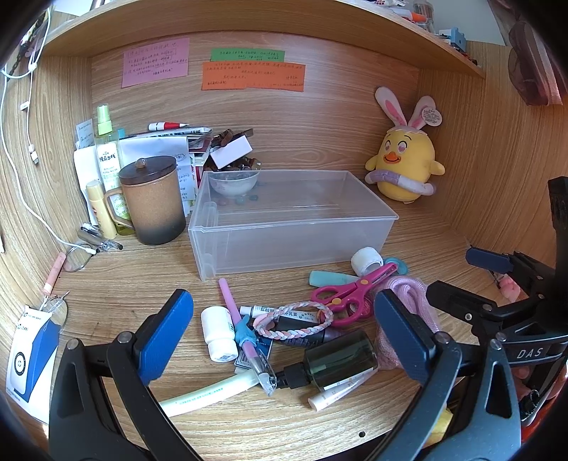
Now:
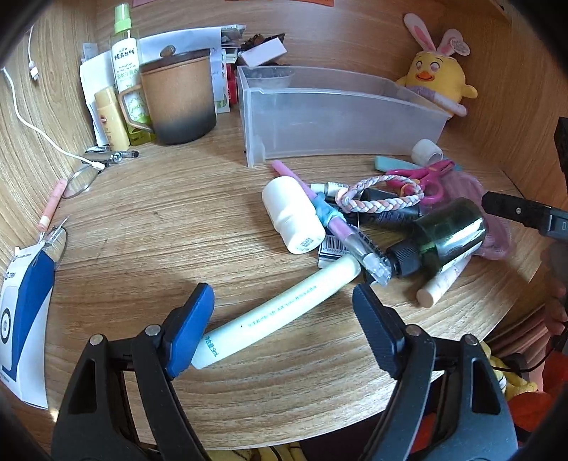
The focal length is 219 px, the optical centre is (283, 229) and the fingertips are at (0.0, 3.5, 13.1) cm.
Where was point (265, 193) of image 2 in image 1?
[202, 317]
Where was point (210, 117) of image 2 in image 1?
[178, 226]
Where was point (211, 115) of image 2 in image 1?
[179, 223]
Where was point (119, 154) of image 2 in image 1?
[107, 243]
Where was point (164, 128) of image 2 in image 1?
[141, 232]
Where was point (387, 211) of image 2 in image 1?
[291, 339]
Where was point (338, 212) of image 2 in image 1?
[252, 336]
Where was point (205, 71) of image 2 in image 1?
[172, 185]
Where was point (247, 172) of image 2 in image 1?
[199, 286]
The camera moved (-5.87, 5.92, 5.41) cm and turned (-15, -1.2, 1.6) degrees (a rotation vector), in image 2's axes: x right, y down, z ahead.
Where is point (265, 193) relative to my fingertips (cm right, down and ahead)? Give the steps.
Match in image 1: (202, 317)
Lens distortion: too large to triangulate
Depth by eye: about 14.6 cm
Right of the camera = (x - centre x) * depth / focal length = (265 - 283) * 14.6 / 219 = -1.2 cm
Down from the camera = (y - centre y) * depth / focal length = (193 - 229) * 14.6 / 219 = -2.4 cm
From the fingertips = (right, down, depth) - fingertips = (-1.2, -2.4, 14.6) - (0.0, 3.5, 13.1) = (-1.2, -5.9, 1.5) cm
Would closing now pinch that exact spot? no
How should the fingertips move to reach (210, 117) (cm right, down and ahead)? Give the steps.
Match in image 1: (178, 226)
Lens distortion: too large to triangulate
Depth by eye: about 24.0 cm
Right of the camera: about -9.2 cm
Down from the camera: about -14.2 cm
From the fingertips = (right, down, depth) - fingertips = (-9.2, -14.2, 24.0) - (0.0, 3.5, 13.1) = (-9.2, -17.7, 10.9) cm
Would closing now pinch that exact spot? no
